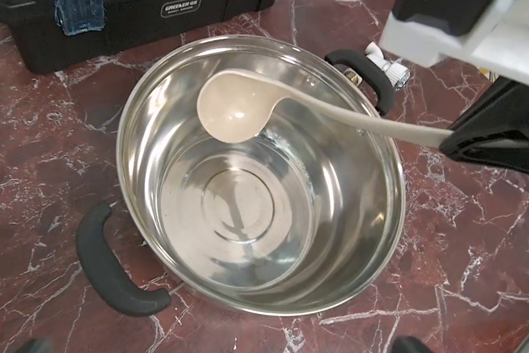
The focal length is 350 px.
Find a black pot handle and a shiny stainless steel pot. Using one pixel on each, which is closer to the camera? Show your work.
Black pot handle: at (139, 303), depth: about 22.6 cm
Shiny stainless steel pot: at (268, 217), depth: about 41.1 cm
Comparison: 22.6 < 41.1
Closer: black pot handle
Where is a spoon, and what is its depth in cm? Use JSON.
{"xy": [240, 95], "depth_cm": 37.0}
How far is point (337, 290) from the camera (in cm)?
27.7
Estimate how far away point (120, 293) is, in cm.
22.6
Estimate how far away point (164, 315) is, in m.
0.34
